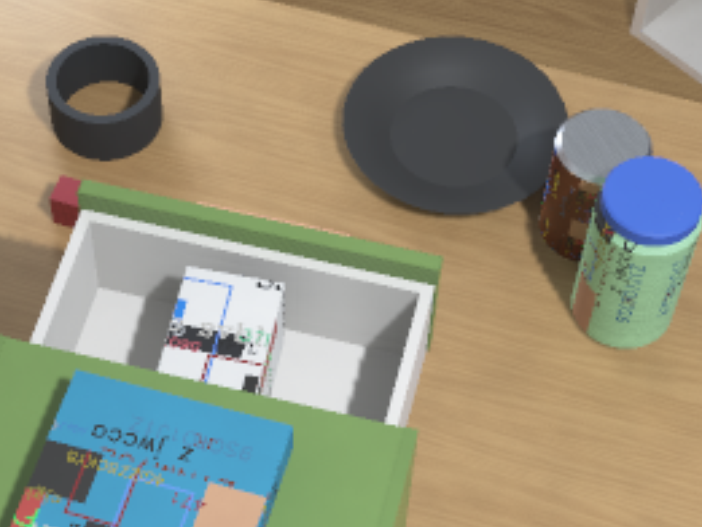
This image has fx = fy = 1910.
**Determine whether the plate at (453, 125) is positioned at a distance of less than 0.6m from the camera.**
No

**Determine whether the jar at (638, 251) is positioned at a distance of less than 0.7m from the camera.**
No

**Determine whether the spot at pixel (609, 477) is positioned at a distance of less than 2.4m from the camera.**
Yes

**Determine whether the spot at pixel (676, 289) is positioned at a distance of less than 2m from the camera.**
Yes

